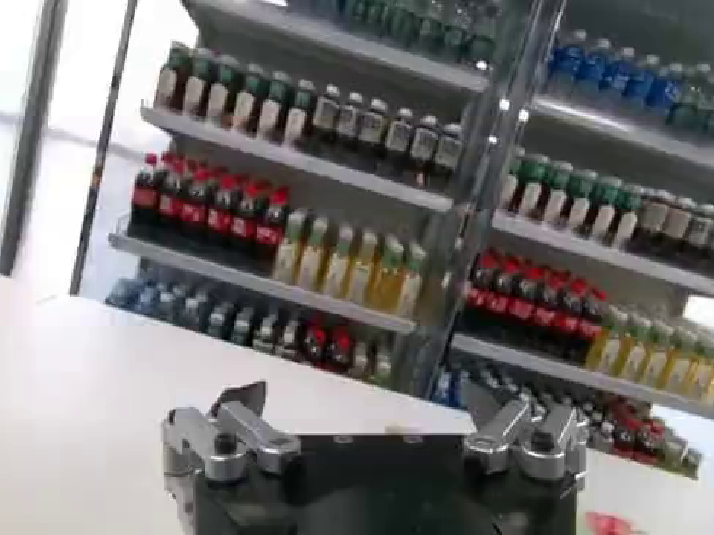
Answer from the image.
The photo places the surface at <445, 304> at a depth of one hundred twenty-nine centimetres.
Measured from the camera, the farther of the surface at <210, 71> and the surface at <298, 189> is the surface at <298, 189>.
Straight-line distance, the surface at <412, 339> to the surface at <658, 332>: seventy-three centimetres.
